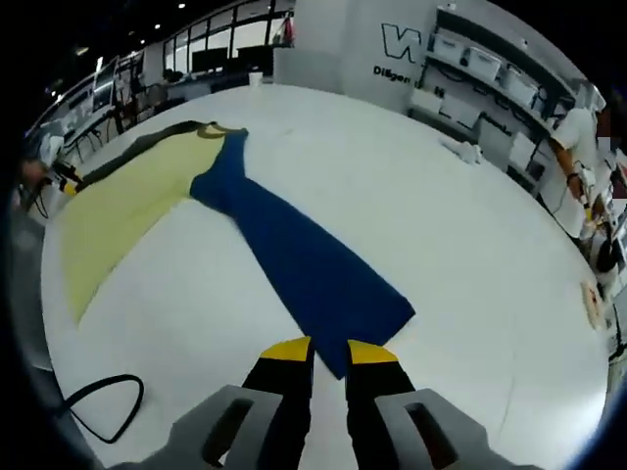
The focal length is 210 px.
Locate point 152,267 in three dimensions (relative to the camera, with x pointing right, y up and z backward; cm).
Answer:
(-17.9, -2.3, -15.8)

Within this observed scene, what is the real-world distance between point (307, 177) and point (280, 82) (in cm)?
105.6

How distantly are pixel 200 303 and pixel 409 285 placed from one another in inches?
7.78

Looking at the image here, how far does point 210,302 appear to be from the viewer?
6.03 inches

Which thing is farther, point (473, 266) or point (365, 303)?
point (473, 266)

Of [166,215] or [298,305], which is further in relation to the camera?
[166,215]

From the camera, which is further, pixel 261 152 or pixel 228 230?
pixel 261 152

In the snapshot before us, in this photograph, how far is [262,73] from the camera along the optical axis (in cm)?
72.0

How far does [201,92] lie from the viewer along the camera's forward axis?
4.937 ft

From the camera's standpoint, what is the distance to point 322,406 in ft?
0.383

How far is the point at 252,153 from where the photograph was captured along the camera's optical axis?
0.312 meters

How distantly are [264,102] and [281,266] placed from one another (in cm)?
64.4

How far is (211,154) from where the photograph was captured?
29.0 centimetres

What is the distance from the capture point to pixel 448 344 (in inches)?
6.18

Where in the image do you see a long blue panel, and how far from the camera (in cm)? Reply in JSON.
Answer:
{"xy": [304, 264], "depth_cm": 18.8}

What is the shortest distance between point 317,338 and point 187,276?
131 mm

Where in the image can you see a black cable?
(97,407)

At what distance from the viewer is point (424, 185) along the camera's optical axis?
0.330 m

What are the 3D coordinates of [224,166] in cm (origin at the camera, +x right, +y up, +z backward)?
(-14.8, 11.5, -26.4)
